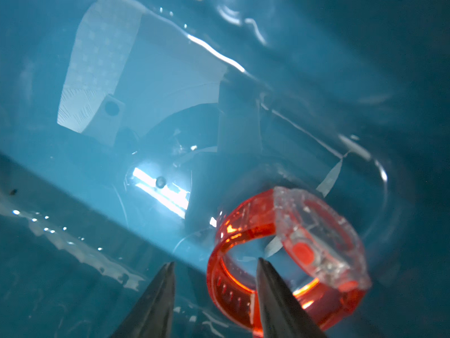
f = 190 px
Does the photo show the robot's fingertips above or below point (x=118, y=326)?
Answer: The robot's fingertips appear above point (x=118, y=326) in the photo.
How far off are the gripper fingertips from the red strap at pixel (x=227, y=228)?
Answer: Something like 2.6 cm.
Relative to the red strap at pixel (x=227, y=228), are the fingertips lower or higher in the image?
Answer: In the image, the fingertips appear lower than the red strap at pixel (x=227, y=228).
